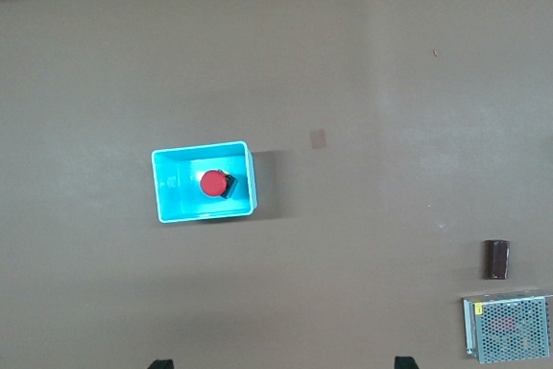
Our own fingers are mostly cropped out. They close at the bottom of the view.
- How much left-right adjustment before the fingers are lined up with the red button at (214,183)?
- 12.8 cm to the left
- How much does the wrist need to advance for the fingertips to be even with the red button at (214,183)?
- 37.9 cm
